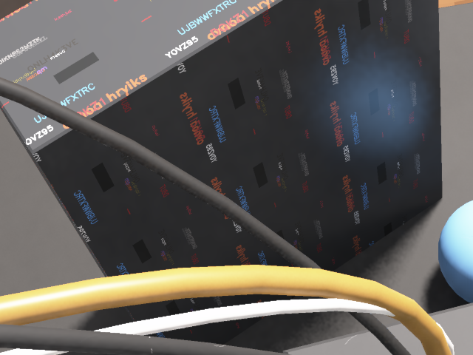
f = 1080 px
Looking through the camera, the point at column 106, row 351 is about 8.6 inches away.
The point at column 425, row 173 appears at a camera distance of 19.9 inches.
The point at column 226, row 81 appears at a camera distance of 14.6 inches.
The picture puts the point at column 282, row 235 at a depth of 18.5 inches.
